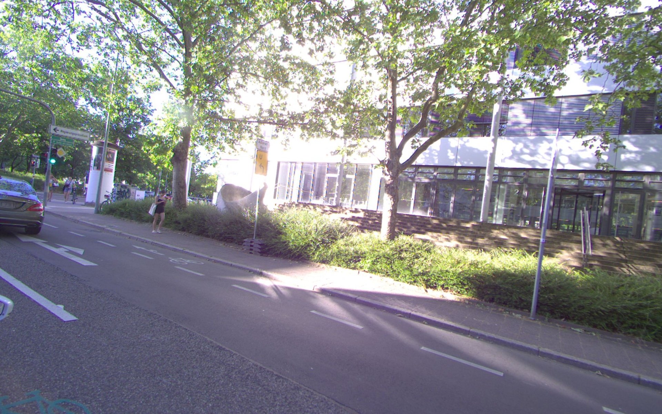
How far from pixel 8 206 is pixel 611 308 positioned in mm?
13284

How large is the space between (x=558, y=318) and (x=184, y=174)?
14177 mm

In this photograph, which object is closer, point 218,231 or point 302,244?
point 302,244

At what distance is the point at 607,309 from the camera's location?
6386 mm

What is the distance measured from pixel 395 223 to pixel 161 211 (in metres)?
9.05

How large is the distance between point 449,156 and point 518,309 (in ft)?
49.1

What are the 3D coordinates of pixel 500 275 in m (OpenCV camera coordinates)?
(3.80, 1.29, 7.70)

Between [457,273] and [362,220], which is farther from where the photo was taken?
[362,220]

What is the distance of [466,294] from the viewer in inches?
308

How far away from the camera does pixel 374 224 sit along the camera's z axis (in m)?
17.3

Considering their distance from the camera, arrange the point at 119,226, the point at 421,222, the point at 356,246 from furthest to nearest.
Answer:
the point at 421,222
the point at 119,226
the point at 356,246

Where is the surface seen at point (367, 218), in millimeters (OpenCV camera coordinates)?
(1827, 132, 17902)

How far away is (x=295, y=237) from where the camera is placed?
1038 centimetres

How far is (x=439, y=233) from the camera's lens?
15.2 metres

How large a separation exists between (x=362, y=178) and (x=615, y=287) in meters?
27.3

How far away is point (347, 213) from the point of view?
62.1ft

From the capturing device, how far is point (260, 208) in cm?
1385

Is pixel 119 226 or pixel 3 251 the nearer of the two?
pixel 3 251

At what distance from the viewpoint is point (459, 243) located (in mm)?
14398

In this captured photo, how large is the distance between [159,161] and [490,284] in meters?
16.4

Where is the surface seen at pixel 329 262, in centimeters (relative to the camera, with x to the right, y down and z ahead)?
(-9, 129, 980)

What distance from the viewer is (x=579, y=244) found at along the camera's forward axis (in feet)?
43.4

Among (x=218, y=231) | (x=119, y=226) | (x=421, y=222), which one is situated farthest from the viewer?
(x=421, y=222)
